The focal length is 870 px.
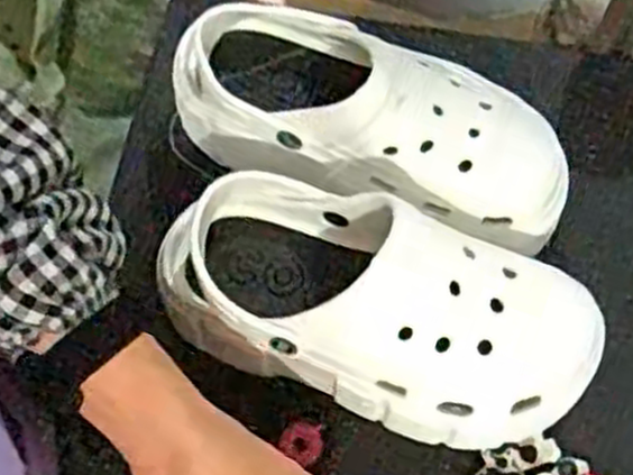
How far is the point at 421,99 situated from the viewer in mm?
496

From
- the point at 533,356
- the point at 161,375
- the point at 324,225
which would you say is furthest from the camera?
the point at 324,225

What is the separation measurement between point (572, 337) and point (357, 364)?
0.119 m

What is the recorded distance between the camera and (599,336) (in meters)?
0.480

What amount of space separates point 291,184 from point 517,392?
0.169m

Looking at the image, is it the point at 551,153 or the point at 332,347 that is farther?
the point at 551,153

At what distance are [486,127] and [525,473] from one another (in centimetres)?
20.2

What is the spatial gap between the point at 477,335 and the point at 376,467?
112mm

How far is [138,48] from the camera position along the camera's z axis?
93.2 centimetres

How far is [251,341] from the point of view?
18.69 inches

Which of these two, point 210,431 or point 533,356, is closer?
point 210,431

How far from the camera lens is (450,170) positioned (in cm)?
49.6

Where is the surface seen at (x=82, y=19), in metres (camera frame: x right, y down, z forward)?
(-0.235, -0.218, 0.924)

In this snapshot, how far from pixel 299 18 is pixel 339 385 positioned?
0.222 metres

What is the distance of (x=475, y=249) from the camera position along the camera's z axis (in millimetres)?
468

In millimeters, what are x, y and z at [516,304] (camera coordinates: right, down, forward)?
(107, 36, 459)

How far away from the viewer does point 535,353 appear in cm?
45.5

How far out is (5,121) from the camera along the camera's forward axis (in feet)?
1.262

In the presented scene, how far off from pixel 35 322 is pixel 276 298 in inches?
6.12

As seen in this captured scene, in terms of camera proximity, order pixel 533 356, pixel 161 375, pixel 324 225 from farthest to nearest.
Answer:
pixel 324 225
pixel 533 356
pixel 161 375

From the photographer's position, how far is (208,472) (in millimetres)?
385

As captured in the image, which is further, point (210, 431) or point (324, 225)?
point (324, 225)

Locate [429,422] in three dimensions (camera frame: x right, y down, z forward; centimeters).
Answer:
(6.2, 10.2, 47.0)
